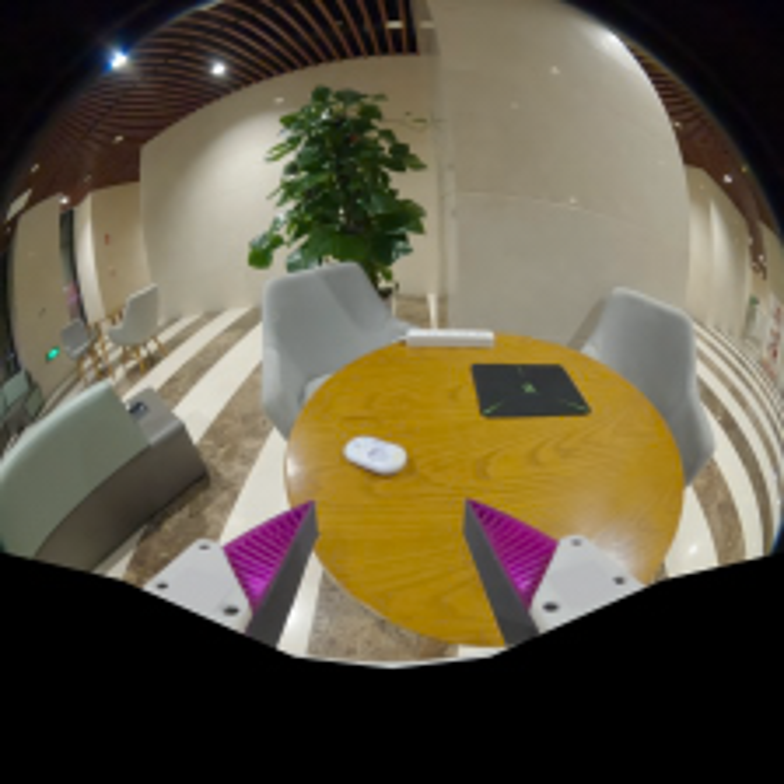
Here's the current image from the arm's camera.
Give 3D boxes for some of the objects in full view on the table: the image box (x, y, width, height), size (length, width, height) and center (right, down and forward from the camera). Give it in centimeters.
- white computer mouse: [343, 438, 63, 38]; [10.2, 5.4, 2.4]; [-2.5, 10.4, 48.4] cm

